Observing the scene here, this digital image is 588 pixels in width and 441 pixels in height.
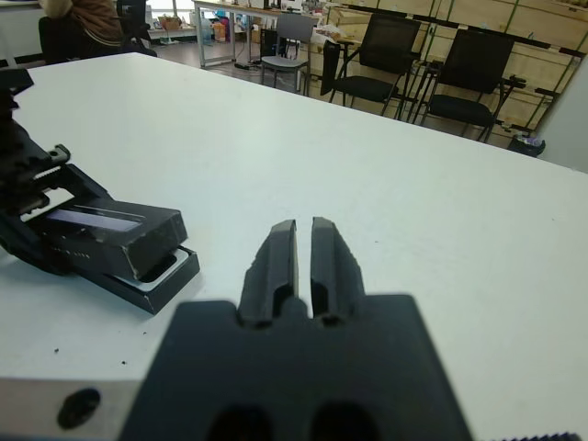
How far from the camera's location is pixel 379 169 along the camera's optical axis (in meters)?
0.410

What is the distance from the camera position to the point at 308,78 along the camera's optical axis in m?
2.615

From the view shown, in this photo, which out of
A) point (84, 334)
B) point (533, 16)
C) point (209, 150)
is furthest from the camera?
point (533, 16)

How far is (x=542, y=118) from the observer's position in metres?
2.073

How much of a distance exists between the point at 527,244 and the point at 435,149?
0.833ft

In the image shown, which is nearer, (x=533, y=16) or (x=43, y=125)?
(x=43, y=125)

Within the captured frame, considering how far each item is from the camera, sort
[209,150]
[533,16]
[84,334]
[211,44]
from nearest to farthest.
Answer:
[84,334] → [209,150] → [533,16] → [211,44]

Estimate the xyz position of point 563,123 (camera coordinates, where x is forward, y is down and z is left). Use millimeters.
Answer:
(1902, -805, -1868)

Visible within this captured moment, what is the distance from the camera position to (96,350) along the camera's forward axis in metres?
0.169

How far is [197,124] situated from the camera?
0.467 metres

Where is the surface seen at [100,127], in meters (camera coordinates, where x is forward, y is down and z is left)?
(0.420, -0.169, 0.315)

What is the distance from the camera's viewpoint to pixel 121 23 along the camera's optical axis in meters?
2.026

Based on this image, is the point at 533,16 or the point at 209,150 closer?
the point at 209,150

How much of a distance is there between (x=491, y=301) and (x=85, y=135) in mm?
546

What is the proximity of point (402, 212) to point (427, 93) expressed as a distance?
8.116ft

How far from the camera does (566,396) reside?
0.178 metres

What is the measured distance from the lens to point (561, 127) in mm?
1913

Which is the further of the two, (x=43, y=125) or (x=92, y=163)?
(x=43, y=125)

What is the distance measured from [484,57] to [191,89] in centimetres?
230.2

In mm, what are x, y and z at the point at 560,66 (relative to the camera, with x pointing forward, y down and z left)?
(1872, -1214, -1847)

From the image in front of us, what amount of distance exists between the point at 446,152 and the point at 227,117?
407mm

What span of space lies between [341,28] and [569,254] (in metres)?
2.861

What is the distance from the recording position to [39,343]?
6.61 inches
